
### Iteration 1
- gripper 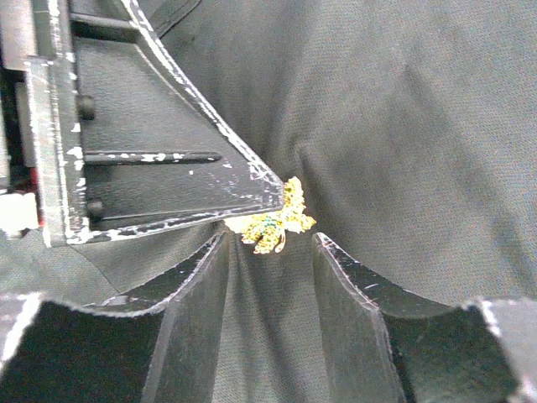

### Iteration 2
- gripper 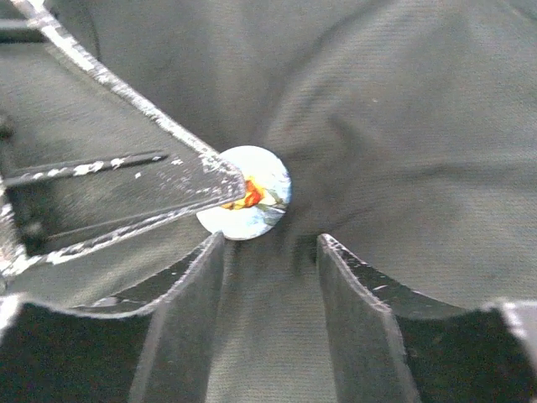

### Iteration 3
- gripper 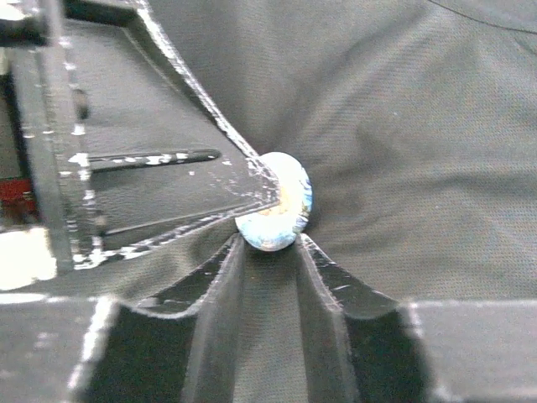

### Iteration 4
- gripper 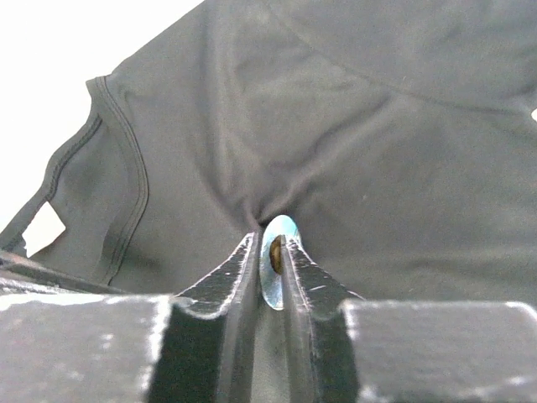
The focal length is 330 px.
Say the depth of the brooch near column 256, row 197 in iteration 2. Looks like 0.152 m.
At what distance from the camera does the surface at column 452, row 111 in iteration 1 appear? It's about 0.173 m away.
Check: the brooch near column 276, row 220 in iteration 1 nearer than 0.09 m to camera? No.
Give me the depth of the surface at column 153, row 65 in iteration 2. Roughly 0.163 m.
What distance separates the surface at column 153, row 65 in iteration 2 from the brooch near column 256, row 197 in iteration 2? It's about 0.085 m.
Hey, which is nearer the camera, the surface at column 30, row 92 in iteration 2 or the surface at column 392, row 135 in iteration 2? Closer: the surface at column 30, row 92 in iteration 2
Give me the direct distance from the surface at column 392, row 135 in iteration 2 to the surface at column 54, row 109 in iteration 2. Roughly 0.126 m in a straight line.
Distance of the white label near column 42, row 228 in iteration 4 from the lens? 0.208 m or so.
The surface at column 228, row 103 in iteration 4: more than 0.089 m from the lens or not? Yes.
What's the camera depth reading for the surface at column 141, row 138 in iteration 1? 0.119 m.
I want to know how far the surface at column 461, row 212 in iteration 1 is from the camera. 0.167 m.
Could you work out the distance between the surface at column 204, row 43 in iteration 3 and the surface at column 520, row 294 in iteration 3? approx 0.194 m
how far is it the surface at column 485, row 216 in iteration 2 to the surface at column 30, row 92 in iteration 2 Best guess: 0.168 m.
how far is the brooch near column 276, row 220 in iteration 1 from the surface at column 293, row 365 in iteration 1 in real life About 0.076 m apart.
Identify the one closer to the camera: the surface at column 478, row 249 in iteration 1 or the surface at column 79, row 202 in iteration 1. the surface at column 79, row 202 in iteration 1
